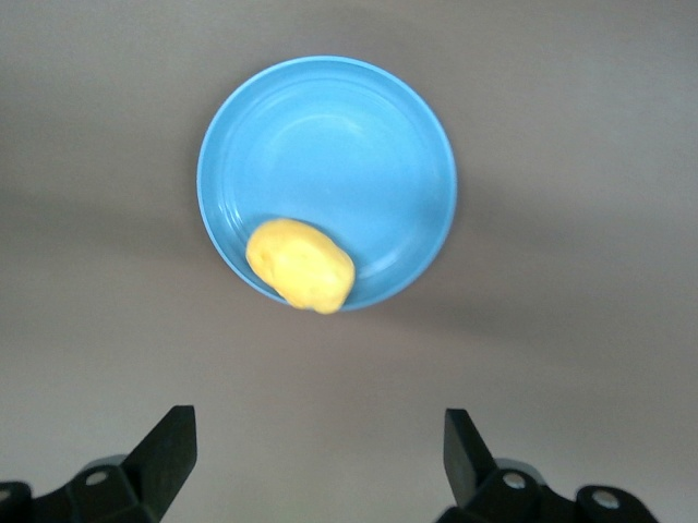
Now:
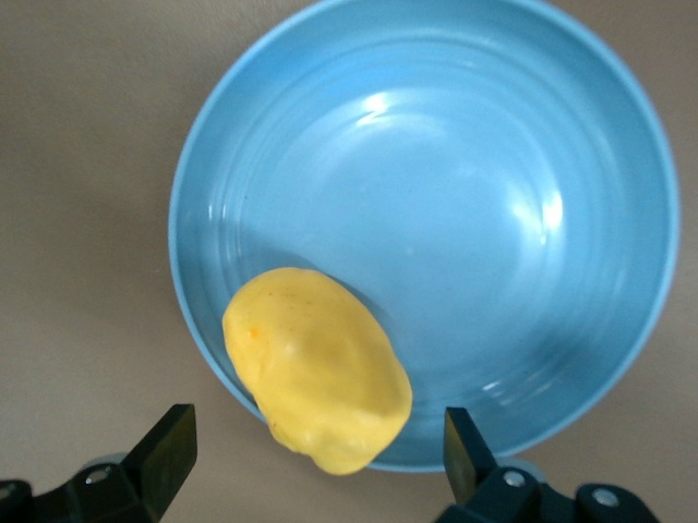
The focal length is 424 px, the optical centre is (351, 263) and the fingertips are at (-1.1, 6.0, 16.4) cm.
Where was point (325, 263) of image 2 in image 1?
[286, 212]
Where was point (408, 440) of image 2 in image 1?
[358, 291]
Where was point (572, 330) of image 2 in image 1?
[425, 203]
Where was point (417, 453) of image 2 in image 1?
[365, 295]
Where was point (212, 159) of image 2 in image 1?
[212, 180]
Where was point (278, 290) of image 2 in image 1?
[267, 233]
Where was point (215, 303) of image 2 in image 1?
[239, 252]
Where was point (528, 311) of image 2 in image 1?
[401, 201]
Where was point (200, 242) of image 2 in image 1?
[220, 224]
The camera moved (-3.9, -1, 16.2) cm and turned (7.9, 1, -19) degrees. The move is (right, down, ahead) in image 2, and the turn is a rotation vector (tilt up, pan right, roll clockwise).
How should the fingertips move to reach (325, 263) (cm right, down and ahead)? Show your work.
Match in image 1: (286, 212)
Lens distortion: small
Without the rotation = (286, 212) rotated by (-7.9, -1, 19) degrees = (290, 250)
Disparity in x = 290 - 325 = -35 px
Pixels from centre = 290 - 351 = -61 px
Depth = (focal length × move right - pixels from centre × move ahead) / disparity = (424 × (-3.9) - (-61) × 16.2) / (-35) = (-1653.6 - (-988.2)) / (-35) = -665.4 / (-35) = 19.0 cm
Right of the camera = (x - centre x) × depth / focal length = (325 - 351) × 19.0 / 424 = -1.2 cm
Down from the camera = (y - centre y) × depth / focal length = (263 - 263) × 19.0 / 424 = 0.0 cm
Offset = (right, down, depth) - fingertips = (-1.2, 0.0, 19.0) - (-1.1, 6.0, 16.4) = (-0.1, -6.0, 2.6) cm
Between the fingers? no
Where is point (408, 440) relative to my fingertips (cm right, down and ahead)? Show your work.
Match in image 1: (358, 291)
Lens distortion: small
Without the rotation = (358, 291) rotated by (-7.9, -1, 19) degrees = (331, 349)
Disparity in y = 349 - 440 = -91 px
Pixels from centre = 349 - 263 = 86 px
Depth = (focal length × move down - pixels from centre × move ahead) / disparity = (424 × (-1) - 86 × 16.2) / (-91) = (-424 - 1393.2) / (-91) = -1817.2 / (-91) = 20.0 cm
Right of the camera = (x - centre x) × depth / focal length = (408 - 351) × 20.0 / 424 = 2.7 cm
Down from the camera = (y - centre y) × depth / focal length = (440 - 263) × 20.0 / 424 = 8.3 cm
Offset = (right, down, depth) - fingertips = (2.7, 8.3, 20.0) - (-1.1, 6.0, 16.4) = (3.8, 2.3, 3.6) cm
Between the fingers? no
